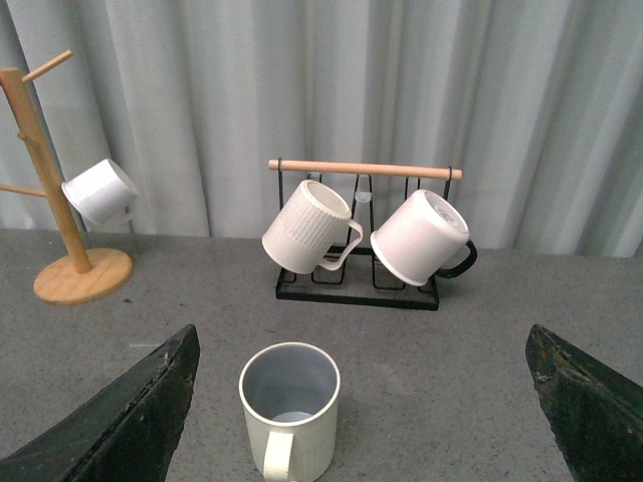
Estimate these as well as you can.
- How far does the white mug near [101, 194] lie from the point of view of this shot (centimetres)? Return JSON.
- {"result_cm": 51.9}
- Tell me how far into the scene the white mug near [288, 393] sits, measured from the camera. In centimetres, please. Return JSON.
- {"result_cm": 38.8}
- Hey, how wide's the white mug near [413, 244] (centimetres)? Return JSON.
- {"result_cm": 11.0}
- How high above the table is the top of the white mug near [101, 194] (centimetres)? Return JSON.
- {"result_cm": 16.5}
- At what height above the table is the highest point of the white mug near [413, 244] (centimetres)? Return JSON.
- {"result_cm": 16.0}
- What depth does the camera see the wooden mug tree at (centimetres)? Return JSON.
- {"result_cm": 58.2}
